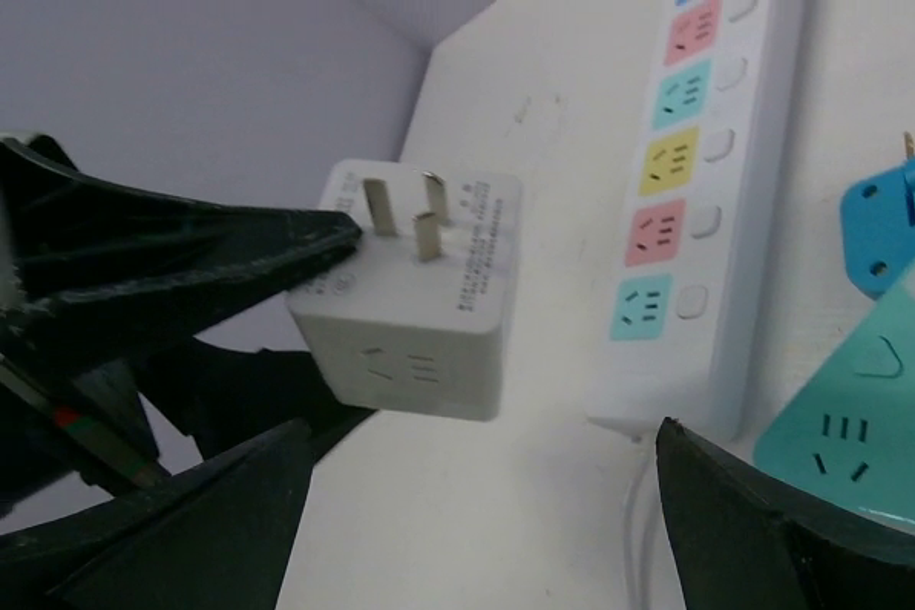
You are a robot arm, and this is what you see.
[request] In the camera view, which side of the blue plug, left or right, faces toward the gripper?
[reply] left
[request] Suppose a hand presses on the camera-view left side of the power strip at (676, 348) and shoves it sideways; will the power strip go toward the gripper or away from the gripper?
[reply] away from the gripper
[request] Sweeping the power strip closer to the blue plug: fingers go on which side of the power strip, left or right, in the camera view?
[reply] left
[request] If the picture were flipped upside down, would the blue plug be above the power strip?
[reply] no
